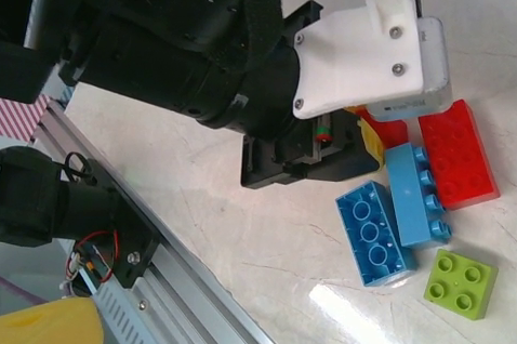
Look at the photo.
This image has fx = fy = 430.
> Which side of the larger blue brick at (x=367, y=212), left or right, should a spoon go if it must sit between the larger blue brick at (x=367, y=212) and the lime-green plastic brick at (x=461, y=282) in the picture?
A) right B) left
A
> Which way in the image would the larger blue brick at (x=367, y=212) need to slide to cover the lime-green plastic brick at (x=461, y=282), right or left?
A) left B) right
B
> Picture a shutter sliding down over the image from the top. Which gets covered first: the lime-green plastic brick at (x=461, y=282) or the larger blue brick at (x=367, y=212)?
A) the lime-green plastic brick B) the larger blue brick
B
